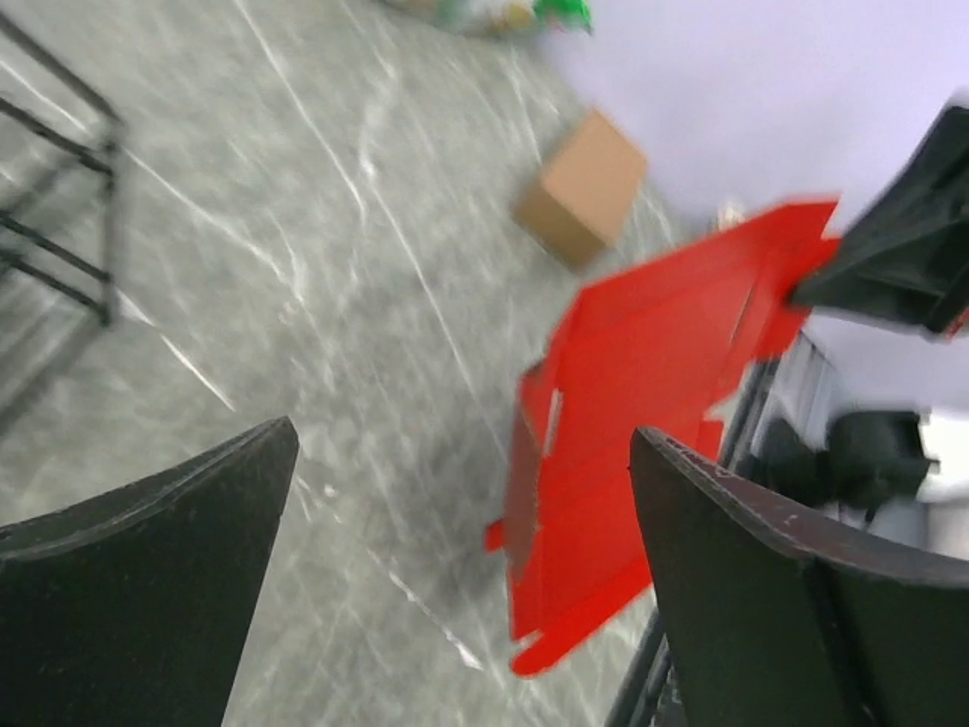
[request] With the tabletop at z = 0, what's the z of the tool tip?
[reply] 0.244 m
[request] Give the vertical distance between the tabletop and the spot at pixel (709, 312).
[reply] 0.235 m
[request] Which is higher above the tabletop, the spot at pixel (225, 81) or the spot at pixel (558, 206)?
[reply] the spot at pixel (558, 206)
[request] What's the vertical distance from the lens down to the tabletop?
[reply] 0.367 m
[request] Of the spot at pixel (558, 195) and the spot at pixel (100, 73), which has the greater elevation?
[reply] the spot at pixel (558, 195)
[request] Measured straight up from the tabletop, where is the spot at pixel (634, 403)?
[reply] 0.199 m
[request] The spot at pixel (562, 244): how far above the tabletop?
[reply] 0.016 m
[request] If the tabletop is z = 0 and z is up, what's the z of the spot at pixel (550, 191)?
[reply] 0.051 m
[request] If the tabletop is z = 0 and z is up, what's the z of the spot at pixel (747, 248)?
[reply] 0.260 m
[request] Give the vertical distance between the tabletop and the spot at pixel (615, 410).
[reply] 0.198 m
